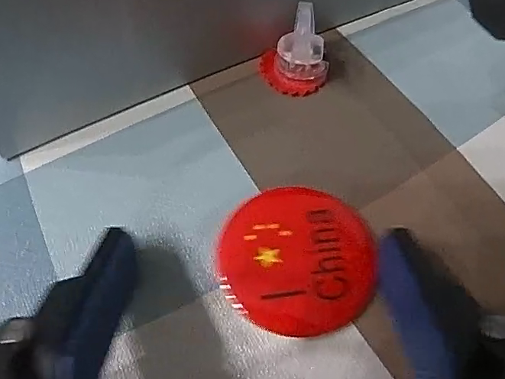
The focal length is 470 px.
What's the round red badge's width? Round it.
I'd estimate 4cm.
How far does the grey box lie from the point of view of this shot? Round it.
Maybe 12cm.
